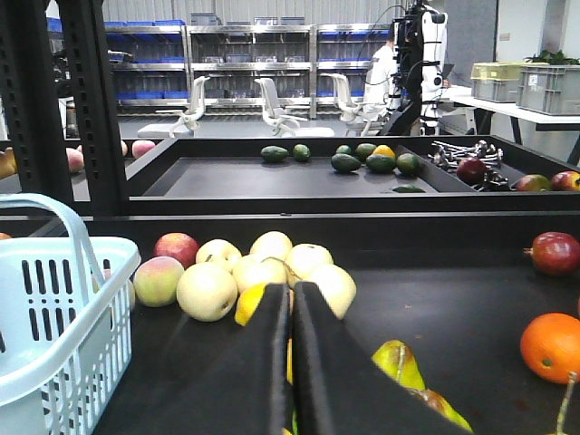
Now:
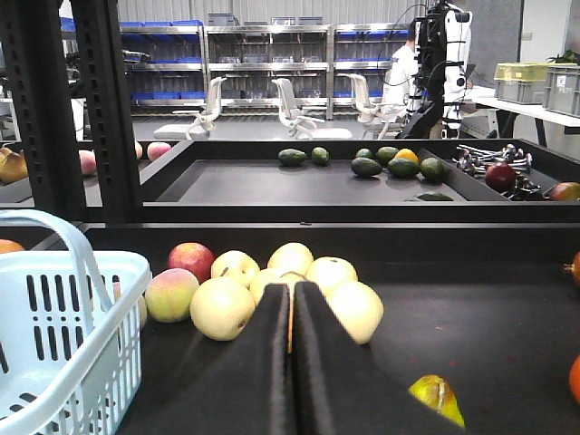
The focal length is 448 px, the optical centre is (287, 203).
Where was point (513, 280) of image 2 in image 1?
[478, 264]
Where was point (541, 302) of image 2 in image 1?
[502, 282]
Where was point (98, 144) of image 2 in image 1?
[85, 140]
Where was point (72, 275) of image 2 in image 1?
[65, 260]
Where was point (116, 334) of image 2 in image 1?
[108, 310]
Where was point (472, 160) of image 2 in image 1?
[446, 156]
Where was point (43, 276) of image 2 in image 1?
[37, 261]
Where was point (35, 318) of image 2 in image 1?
[30, 301]
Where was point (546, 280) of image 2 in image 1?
[508, 263]
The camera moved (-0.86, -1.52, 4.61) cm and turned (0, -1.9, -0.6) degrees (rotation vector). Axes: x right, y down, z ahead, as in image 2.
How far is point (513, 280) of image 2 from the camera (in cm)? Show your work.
Match in image 1: (478, 264)
Lens distortion: small
With the camera's turn undone = (478, 264) rotated by (0, 1.9, 0.6) degrees = (495, 267)
Shift in x = 495 − 513 = -18 px
Pixels from centre = 495 − 287 = 208 px
Depth = (focal length × move right − pixels from centre × move ahead) ÷ shift = (448 × (-0.86) − 208 × 4.61) ÷ (-18) = (-385.28 − 958.88) ÷ (-18) = -1344.16 ÷ (-18) = 74.7 cm
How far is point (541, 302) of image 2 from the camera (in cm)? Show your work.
Match in image 1: (502, 282)
Lens distortion: small
With the camera's turn undone = (502, 282) rotated by (0, 1.9, 0.6) degrees = (520, 286)
Shift in x = 520 − 541 = -21 px
Pixels from centre = 520 − 287 = 233 px
Depth = (focal length × move right − pixels from centre × move ahead) ÷ shift = (448 × (-0.86) − 233 × 4.61) ÷ (-21) = (-385.28 − 1074.13) ÷ (-21) = -1459.41 ÷ (-21) = 69.5 cm
